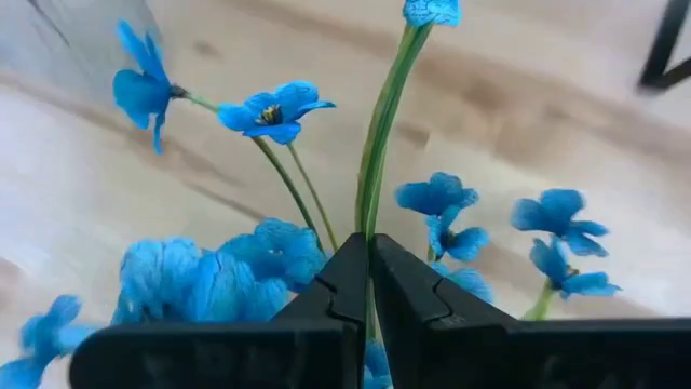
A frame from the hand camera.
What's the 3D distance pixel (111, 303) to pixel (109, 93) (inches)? 5.2 inches
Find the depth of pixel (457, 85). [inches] 8.1 inches
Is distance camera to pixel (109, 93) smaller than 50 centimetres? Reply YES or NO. YES
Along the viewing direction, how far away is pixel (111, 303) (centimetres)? 20.4 centimetres
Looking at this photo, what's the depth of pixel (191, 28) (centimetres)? 22.9 centimetres
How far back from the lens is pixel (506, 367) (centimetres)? 3.5 centimetres
